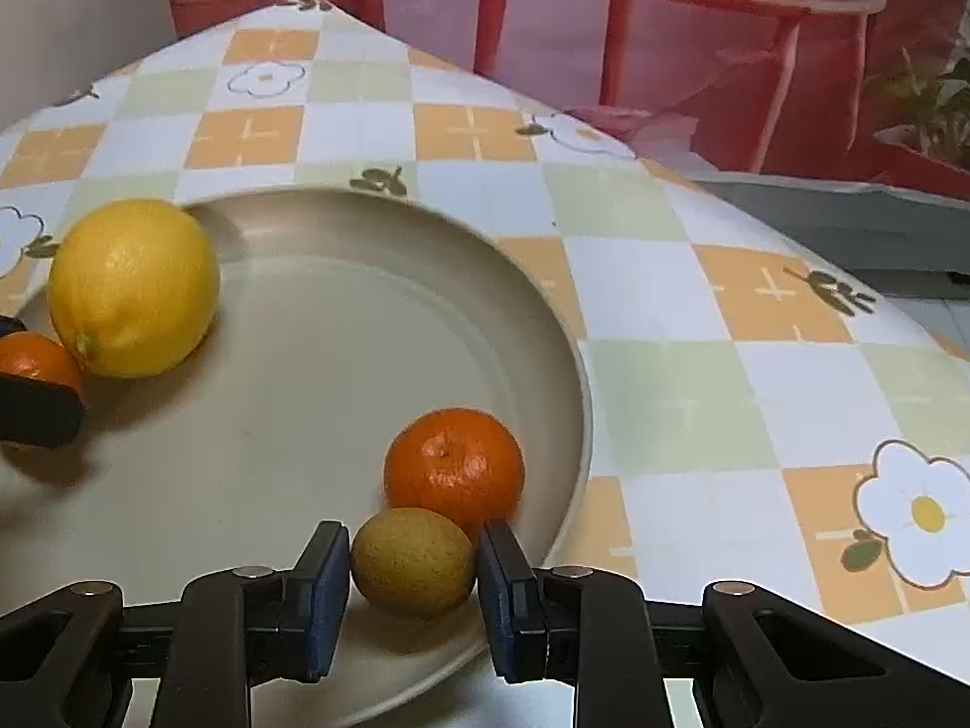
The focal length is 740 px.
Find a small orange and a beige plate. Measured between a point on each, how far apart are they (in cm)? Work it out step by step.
Small orange: pixel (455, 463), depth ≈ 18.7 cm
Beige plate: pixel (366, 311), depth ≈ 25.5 cm
Gap across the image ≈ 5.1 cm
Depth gap = 25.5 − 18.7 = 6.8 cm
Straight-line distance = √(gap across the image² + depth gap²) = √(5.1² + 6.8²) = 8.5 cm
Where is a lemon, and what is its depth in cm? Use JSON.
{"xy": [135, 275], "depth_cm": 21.3}
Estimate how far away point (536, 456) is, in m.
0.203
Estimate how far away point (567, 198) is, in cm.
30.9
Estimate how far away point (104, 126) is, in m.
0.367
